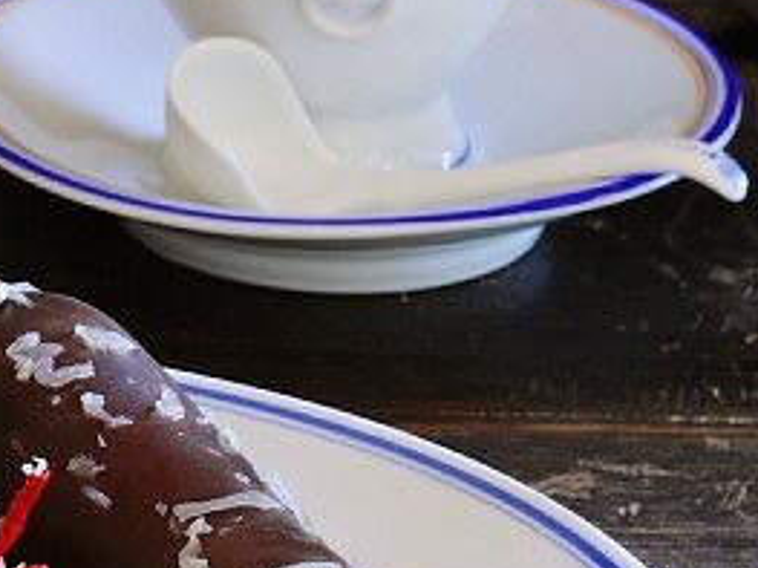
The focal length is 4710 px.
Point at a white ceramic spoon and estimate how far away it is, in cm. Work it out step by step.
Position in the image: (315, 180)
Edge pixels: (168, 128), (745, 191)
Apparent size = √((745 - 168)² + (191 - 128)²) = 580 px
Real size ≈ 10.4 cm
Depth = focal length × real size / apparent size = 4710 × 10.4 / 580 = 84.5 cm
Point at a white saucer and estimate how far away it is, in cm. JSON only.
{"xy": [514, 102], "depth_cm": 90.0}
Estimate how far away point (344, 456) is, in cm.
68.9
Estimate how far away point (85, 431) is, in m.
0.66
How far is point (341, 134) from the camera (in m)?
0.87
